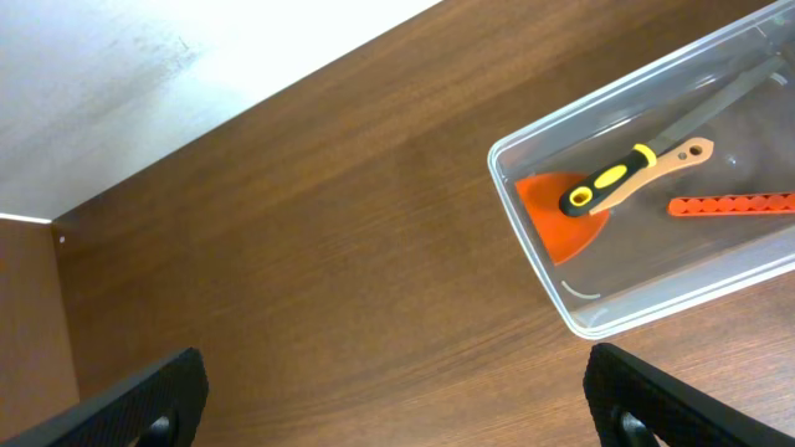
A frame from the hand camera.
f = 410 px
Along the line the hand is pointing, how far ahead of the fingertips does the container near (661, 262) lie?
27.1 cm

Is the container left or right of the robot hand?
right

